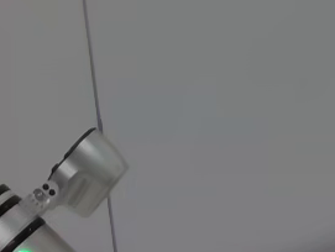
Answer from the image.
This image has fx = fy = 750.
depth of the spot at 93,97 ... 84 cm
viewer distance to the spot at 68,88 ... 83 cm
the spot at 109,11 camera distance ... 83 cm
the spot at 328,188 minus the spot at 45,99 depth ... 13 cm
the spot at 69,129 camera distance ... 83 cm
camera-to-spot at 41,50 distance ... 81 cm
